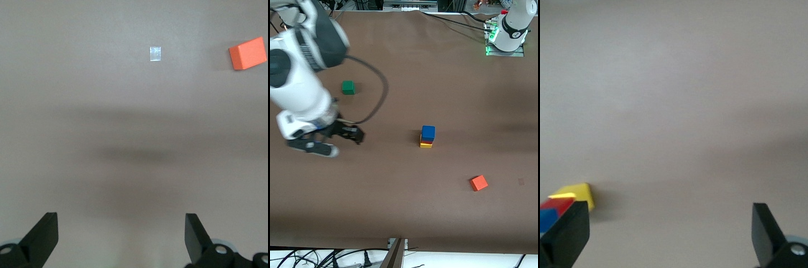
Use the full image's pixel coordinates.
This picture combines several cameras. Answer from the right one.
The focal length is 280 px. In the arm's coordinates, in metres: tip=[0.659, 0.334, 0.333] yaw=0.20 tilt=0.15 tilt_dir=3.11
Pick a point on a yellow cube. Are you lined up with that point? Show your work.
Yellow cube: pixel (579, 192)
Spot straight below the gripper: (711, 127)
Error right in the picture ~ -0.240 m
Error up in the picture ~ -0.118 m
Picture right, in the arm's axes = (cos(yaw), sin(yaw)) = (cos(0.20), sin(0.20)) = (0.980, 0.199)
Picture up, in the arm's axes = (-sin(yaw), cos(yaw)) = (-0.199, 0.980)
Move = error right * picture right + error up * picture up = -0.240 * (0.980, 0.199) + (-0.118) * (-0.199, 0.980) = (-0.212, -0.163) m
Goal = tip + move = (0.659, 0.334) + (-0.212, -0.163) = (0.447, 0.171) m
Length of the move = sqrt((-0.212)**2 + (-0.163)**2) = 0.267 m
Lined up (within 0.02 m)? 0.267 >= 0.02, so no
